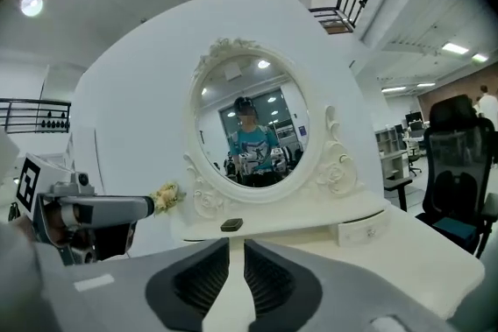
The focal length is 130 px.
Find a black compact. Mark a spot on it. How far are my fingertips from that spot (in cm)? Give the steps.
Where the fingertips would meet: pixel (228, 236), depth ≈ 10.7 cm
Black compact: pixel (232, 226), depth ≈ 42.5 cm
Ahead = object depth - fingertip depth = 42.5 - 10.7 = 31.8 cm
Right of the fingertips ≈ -0.5 cm
Down from the fingertips ≈ 12.2 cm
Distance = sqrt(ahead^2 + right^2 + down^2) = sqrt(31.8^2 + (-0.5)^2 + 12.2^2) = 34.1 cm
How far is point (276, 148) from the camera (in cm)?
48.5
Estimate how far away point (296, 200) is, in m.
0.44
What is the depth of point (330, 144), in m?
0.38
